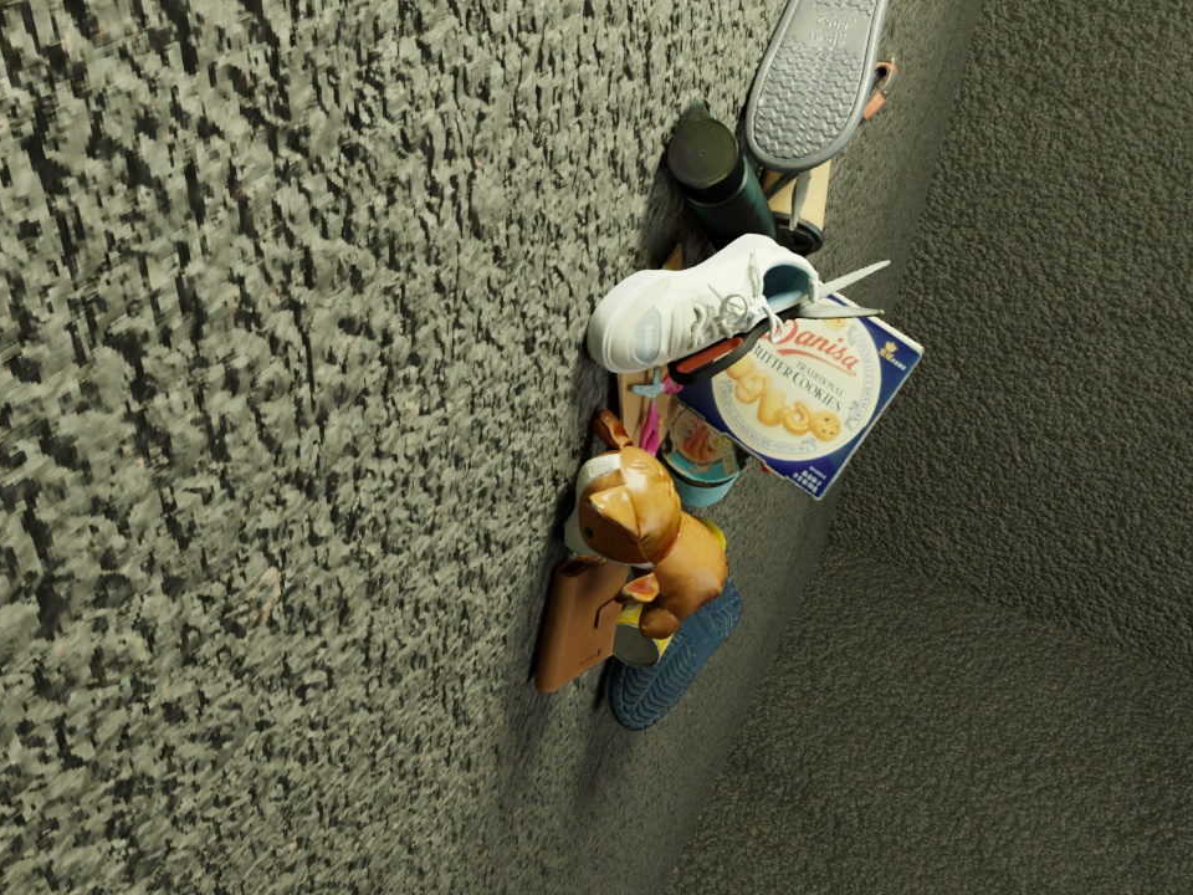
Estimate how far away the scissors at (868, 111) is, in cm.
117.2
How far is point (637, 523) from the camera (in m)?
0.95
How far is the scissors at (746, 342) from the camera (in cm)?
105.8
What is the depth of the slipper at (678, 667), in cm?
146.1
